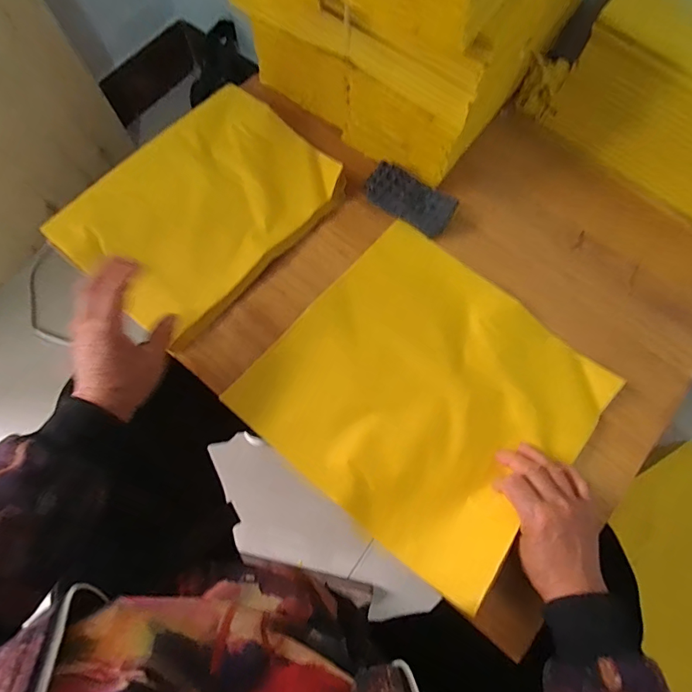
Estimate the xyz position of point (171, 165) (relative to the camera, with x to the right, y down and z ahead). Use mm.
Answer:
(-208, -215, 522)

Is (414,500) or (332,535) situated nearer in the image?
(414,500)

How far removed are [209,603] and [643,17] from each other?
0.71 meters

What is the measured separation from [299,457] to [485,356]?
0.22 meters

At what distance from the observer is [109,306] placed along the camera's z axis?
1.186 feet

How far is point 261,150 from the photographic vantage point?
0.53 m

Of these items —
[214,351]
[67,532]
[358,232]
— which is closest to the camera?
[67,532]

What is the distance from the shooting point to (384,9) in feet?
1.28

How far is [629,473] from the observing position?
406mm

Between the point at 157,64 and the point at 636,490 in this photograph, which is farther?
the point at 157,64

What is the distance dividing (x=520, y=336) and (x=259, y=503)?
0.63 m

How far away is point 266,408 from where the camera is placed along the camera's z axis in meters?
0.43

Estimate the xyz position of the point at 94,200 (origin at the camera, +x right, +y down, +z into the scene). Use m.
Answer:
(-0.286, -0.164, 0.497)

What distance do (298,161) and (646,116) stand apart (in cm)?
42.9

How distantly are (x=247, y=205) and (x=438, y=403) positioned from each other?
319 millimetres

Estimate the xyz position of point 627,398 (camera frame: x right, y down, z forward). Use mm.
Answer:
(312, 59, 442)

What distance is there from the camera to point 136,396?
380 mm

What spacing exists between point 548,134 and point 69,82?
3.113 feet

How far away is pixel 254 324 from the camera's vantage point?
18.79 inches

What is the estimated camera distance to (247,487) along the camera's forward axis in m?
0.84

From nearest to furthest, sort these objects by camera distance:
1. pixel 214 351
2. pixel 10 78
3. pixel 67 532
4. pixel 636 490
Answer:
pixel 67 532, pixel 214 351, pixel 636 490, pixel 10 78

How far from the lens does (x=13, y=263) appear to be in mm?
991

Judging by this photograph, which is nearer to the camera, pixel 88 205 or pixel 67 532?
pixel 67 532
